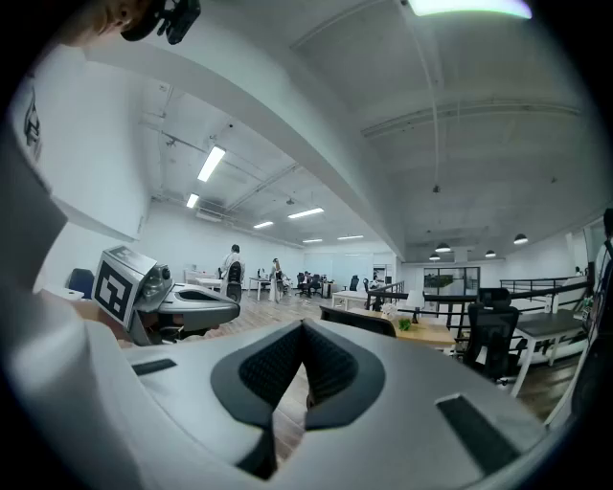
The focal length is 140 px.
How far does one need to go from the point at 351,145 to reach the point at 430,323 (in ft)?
7.436

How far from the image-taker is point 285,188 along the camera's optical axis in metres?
3.770

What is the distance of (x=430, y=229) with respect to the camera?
14.385ft

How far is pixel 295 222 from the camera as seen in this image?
6.431 metres

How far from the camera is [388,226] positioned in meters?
2.820

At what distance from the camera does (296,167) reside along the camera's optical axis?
2.812m

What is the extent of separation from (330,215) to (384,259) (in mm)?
2784

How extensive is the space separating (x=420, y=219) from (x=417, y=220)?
0.358 feet

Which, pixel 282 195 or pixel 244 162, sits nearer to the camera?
pixel 244 162

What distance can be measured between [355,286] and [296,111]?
18.481ft

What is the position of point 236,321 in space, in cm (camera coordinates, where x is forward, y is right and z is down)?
(269.0, -147.5, 163.5)

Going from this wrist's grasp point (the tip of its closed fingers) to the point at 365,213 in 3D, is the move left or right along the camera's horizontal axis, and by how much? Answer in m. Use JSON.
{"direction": "right", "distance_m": 0.890}

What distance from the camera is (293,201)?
3.320 m

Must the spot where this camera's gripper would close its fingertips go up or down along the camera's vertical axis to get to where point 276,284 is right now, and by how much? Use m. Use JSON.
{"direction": "down", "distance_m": 1.335}

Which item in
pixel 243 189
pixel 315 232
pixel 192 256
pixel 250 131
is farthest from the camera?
pixel 315 232

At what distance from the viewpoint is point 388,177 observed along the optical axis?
107.90 inches

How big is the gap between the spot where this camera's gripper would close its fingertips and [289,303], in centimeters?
511.2

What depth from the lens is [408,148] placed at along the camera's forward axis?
1.909 meters

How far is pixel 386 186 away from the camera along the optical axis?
9.349ft

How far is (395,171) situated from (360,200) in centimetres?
175.9

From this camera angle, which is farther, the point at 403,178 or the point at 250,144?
the point at 403,178

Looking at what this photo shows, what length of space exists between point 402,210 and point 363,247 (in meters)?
2.258

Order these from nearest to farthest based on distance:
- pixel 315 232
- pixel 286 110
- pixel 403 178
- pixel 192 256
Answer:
pixel 286 110, pixel 403 178, pixel 192 256, pixel 315 232

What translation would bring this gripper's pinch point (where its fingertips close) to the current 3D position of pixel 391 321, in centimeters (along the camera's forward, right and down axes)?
(122.2, 93.7, 78.3)

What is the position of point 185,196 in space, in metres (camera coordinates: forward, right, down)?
(4.037, -4.174, -1.657)

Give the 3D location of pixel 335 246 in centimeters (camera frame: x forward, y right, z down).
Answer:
(610.0, 128.8, 9.3)

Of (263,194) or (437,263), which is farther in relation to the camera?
(437,263)
